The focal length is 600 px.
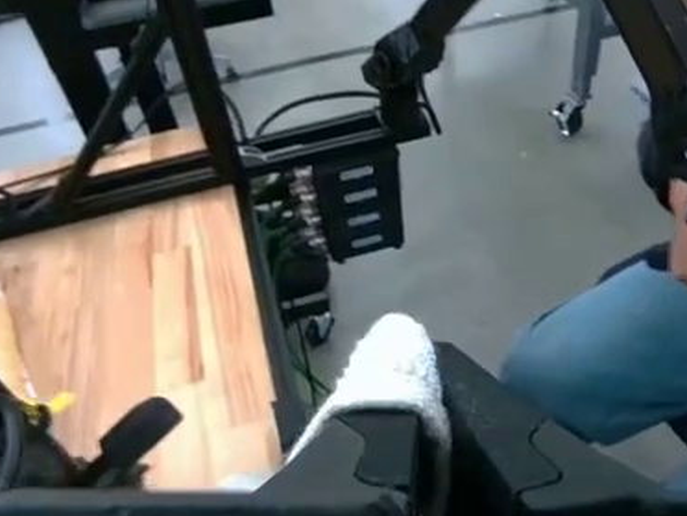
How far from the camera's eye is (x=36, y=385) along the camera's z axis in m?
0.603

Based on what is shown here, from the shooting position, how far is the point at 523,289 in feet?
5.429

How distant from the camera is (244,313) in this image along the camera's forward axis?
25.21 inches

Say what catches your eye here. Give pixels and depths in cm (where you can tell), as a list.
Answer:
- white towel [394, 359]: 9.4 cm
- seated person [641, 350]

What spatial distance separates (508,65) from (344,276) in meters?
1.441

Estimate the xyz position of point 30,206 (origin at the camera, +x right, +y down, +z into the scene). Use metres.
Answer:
(-0.413, -0.068, 0.805)

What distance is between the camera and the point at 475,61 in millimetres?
2699

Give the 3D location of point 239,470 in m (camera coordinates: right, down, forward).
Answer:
(-0.087, 0.178, 0.504)

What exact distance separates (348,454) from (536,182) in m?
2.066

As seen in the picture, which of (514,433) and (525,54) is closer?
(514,433)

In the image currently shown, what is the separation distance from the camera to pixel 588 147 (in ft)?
6.928

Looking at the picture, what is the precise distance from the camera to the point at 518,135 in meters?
2.217

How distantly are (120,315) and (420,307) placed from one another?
109.4 centimetres

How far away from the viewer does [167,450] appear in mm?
529

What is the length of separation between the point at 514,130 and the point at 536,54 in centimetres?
66.4

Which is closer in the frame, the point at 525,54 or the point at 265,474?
the point at 265,474

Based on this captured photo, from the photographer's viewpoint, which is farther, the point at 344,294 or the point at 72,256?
the point at 344,294

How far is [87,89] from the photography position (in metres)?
1.018
